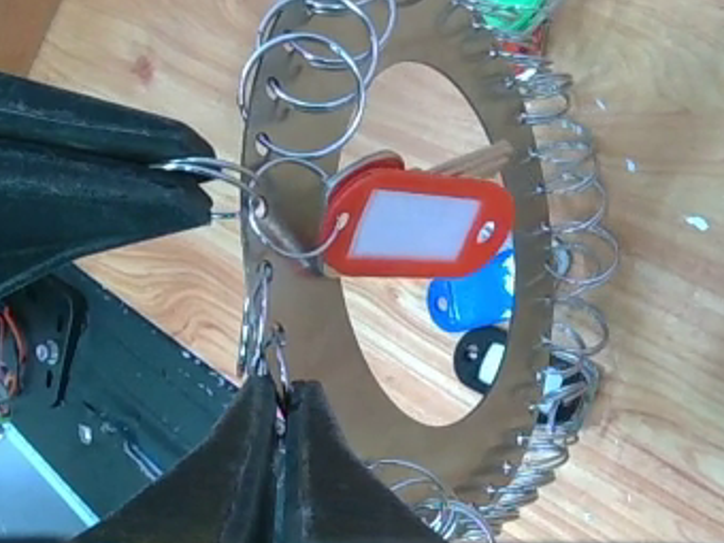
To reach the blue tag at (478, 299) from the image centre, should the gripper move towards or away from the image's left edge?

Away from.

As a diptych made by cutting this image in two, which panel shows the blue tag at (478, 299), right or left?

Right.

